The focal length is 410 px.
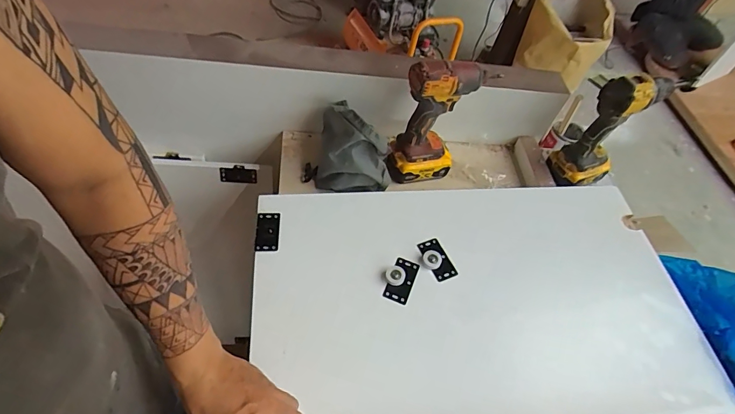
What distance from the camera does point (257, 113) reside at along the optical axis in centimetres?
80.6

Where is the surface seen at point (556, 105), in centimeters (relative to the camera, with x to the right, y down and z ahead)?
(38.6, -20.7, 84.0)

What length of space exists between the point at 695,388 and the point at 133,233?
74.6 cm

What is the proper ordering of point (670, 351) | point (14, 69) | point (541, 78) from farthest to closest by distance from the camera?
point (541, 78), point (670, 351), point (14, 69)

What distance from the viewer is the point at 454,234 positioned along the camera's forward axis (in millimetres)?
707

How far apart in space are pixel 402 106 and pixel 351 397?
1.737 ft

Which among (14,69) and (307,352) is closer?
(14,69)

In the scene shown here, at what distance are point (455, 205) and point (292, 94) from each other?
1.197ft

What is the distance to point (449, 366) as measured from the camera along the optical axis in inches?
22.69

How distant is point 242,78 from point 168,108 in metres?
0.16

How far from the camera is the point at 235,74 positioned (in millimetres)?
743

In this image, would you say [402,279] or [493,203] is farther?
[493,203]

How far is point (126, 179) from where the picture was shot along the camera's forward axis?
1.129 feet

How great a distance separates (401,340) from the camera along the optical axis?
596 mm

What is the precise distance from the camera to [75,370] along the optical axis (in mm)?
293

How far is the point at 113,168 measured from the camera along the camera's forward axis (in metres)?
0.34

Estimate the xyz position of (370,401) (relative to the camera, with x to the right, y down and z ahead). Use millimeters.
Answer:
(4, 260, 549)

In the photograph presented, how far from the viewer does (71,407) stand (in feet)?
0.94

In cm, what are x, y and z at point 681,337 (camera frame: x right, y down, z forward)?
(48.6, 20.2, 63.7)

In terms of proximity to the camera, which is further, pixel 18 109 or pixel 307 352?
pixel 307 352

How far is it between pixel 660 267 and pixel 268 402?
680 mm

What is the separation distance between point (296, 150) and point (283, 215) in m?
0.17

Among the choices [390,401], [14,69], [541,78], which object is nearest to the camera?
[14,69]
